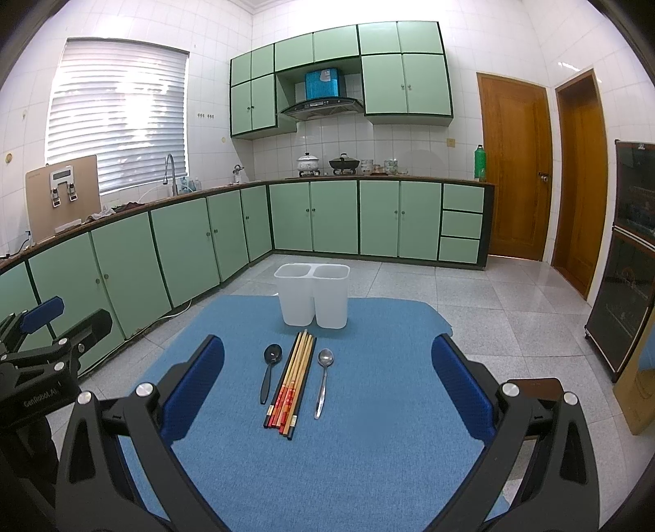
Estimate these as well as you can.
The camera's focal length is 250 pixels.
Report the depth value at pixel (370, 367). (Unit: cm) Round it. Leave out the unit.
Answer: 41
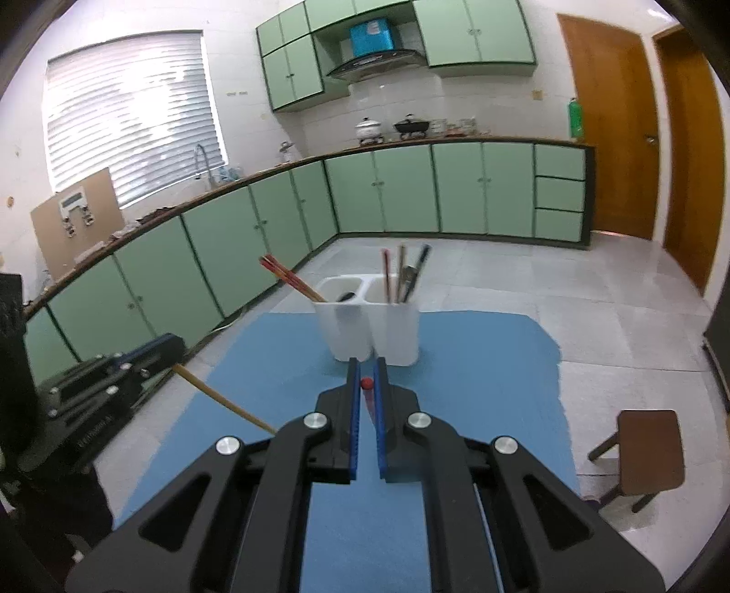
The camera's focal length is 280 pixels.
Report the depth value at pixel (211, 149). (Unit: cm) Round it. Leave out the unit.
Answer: 174
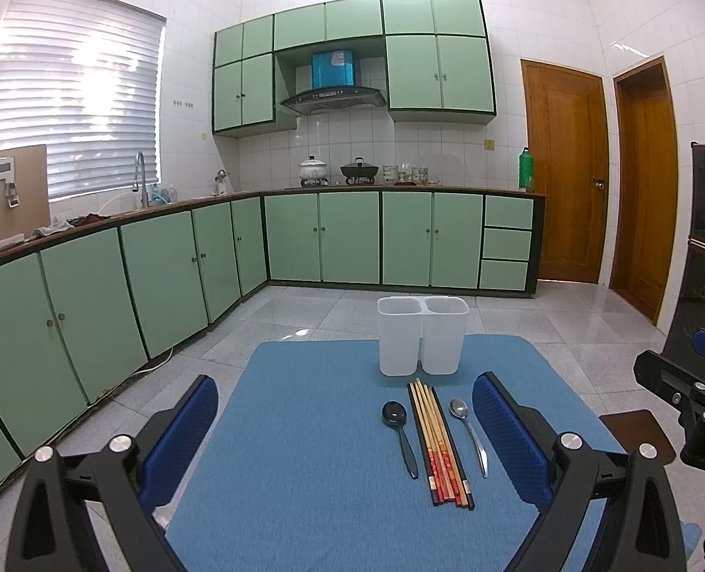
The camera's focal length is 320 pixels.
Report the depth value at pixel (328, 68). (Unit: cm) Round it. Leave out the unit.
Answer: 211
